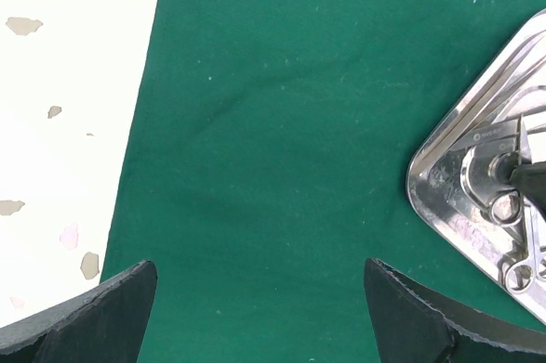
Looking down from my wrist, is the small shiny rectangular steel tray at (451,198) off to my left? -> no
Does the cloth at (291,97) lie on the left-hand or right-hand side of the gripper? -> right
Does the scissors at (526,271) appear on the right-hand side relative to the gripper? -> yes
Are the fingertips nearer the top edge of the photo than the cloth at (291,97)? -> no
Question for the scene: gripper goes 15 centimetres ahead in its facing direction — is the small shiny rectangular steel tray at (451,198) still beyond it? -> no
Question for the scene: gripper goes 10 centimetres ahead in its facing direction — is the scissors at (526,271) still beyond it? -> no
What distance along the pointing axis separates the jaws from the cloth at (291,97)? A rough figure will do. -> 12 centimetres
